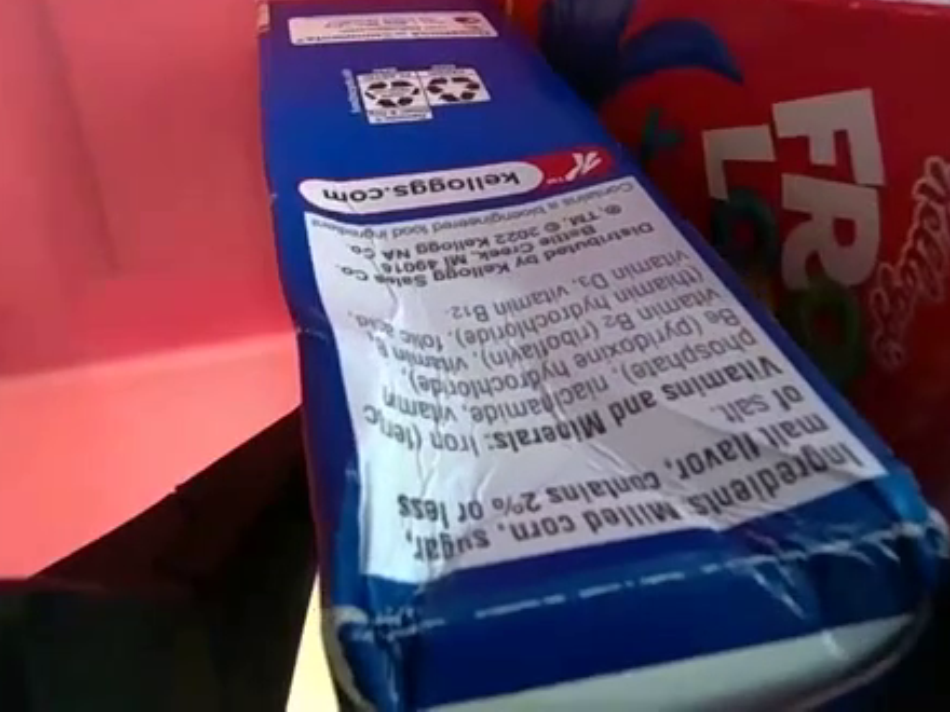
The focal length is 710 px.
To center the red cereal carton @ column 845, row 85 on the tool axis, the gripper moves 4 cm right and 5 cm up.
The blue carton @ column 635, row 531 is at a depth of 5 cm.
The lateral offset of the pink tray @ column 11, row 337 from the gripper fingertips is 10 cm left.
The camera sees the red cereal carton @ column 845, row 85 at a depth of 7 cm.
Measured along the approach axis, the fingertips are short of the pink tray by 6 cm.
